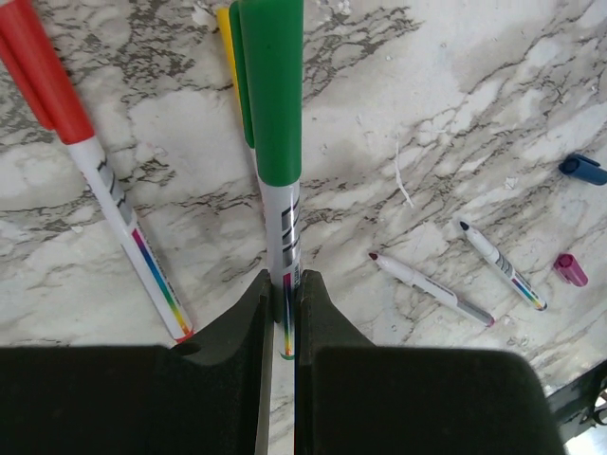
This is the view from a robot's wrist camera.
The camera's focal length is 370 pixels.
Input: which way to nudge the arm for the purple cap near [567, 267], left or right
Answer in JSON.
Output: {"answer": "right"}
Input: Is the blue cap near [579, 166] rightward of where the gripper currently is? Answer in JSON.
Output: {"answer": true}
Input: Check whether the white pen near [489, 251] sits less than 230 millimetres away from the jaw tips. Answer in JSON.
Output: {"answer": true}
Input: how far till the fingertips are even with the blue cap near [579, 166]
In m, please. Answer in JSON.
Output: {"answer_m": 0.094}
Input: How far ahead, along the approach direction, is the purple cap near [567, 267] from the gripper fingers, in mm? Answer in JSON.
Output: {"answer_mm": 71}
